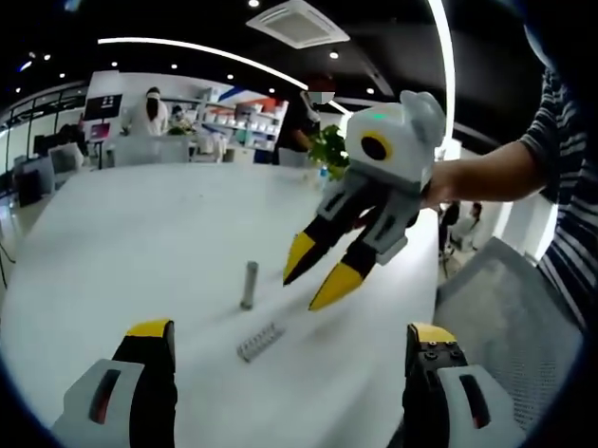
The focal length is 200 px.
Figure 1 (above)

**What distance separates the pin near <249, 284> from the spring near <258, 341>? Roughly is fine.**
The distance is about 0.06 meters.

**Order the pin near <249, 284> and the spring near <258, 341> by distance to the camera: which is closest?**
The spring is closer.

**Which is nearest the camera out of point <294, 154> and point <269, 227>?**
The nearer one is point <269, 227>.

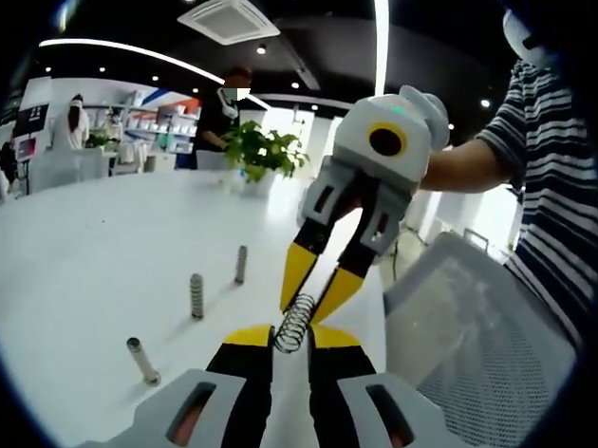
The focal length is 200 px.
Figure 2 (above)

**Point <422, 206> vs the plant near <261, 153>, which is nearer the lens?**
Closer: the plant near <261, 153>

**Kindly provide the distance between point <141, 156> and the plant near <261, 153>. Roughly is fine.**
They're about 2.35 meters apart.

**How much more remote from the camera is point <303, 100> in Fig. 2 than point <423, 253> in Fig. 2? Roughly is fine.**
4.05 meters more distance.

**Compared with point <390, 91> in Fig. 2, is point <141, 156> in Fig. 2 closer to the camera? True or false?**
True

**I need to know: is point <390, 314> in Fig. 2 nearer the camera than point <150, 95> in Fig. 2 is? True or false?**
True

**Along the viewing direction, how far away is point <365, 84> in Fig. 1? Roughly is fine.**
3.64 meters from the camera.

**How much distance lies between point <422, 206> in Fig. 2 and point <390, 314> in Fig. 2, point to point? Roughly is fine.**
Around 4.93 meters, point to point.

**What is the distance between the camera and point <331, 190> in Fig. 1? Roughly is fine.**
I'd estimate 0.19 meters.

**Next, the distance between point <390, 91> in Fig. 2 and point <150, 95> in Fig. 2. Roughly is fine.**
Roughly 5.27 meters.

